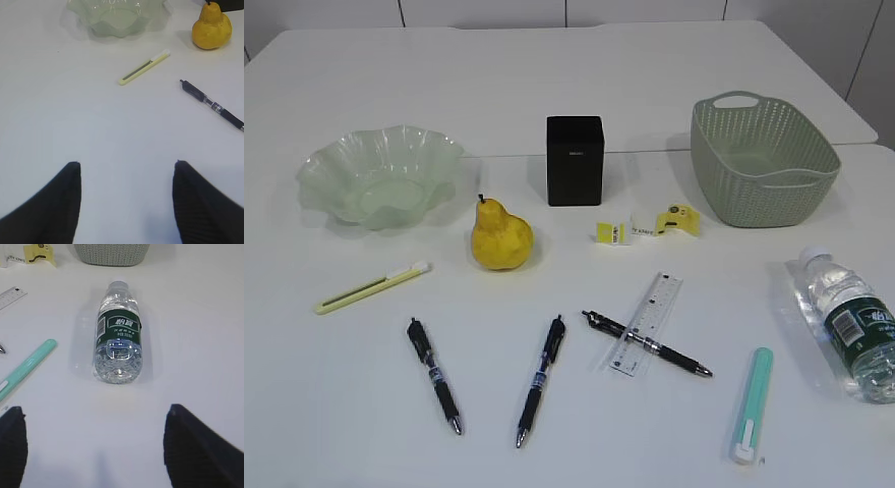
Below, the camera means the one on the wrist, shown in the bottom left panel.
- Given the gripper's current pointing direction, how far ahead of the fingertips is the bottle at 119,333?
- 24.3 cm
- What left-right shift would put the TCP in line with the bottle at 119,333?
- 3.6 cm to the right
